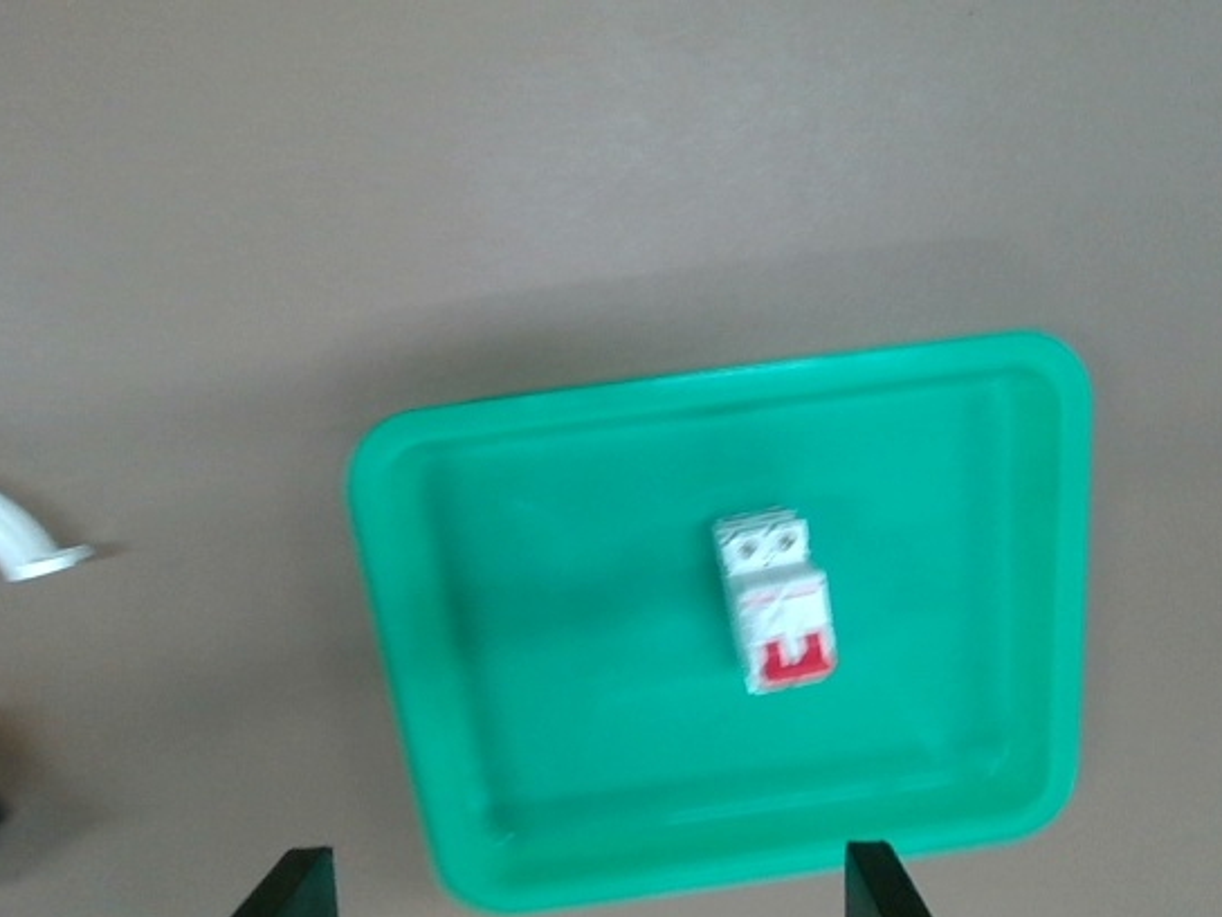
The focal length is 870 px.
To reach the tray at x=409, y=673, which way would the breaker need to slide across the image, right or left? left
Is the measured width of the tray at x=409, y=673 below 20 centimetres? no
